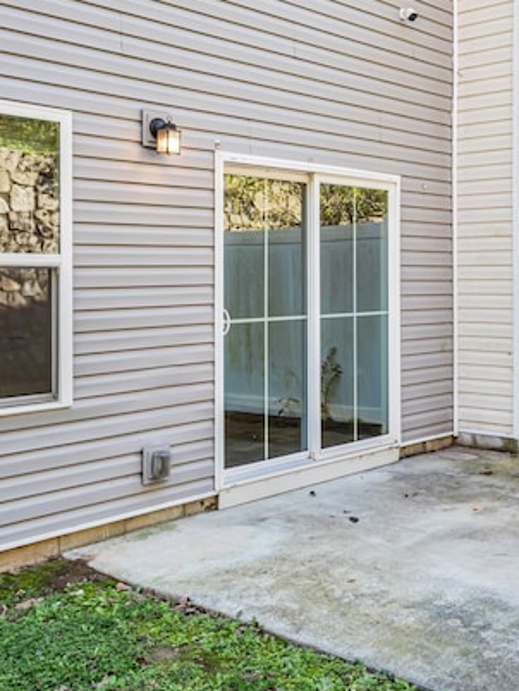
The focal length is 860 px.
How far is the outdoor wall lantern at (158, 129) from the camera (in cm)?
467.6
